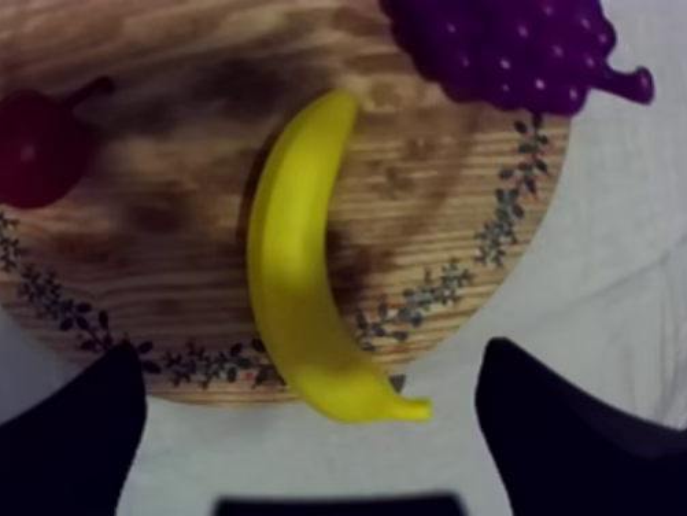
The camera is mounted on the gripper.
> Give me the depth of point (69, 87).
I'd estimate 8.4 in.
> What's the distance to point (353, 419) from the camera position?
About 9.5 in from the camera.
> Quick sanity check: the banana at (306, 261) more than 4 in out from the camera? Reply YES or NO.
YES
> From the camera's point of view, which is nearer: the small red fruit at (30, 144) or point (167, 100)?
Pretty sure it's the small red fruit at (30, 144).
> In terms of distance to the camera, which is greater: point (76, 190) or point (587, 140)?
Point (587, 140) is further.
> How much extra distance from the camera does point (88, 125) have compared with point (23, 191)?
The gap is 1.4 in.
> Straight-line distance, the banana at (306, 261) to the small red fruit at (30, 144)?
roughly 4.8 in
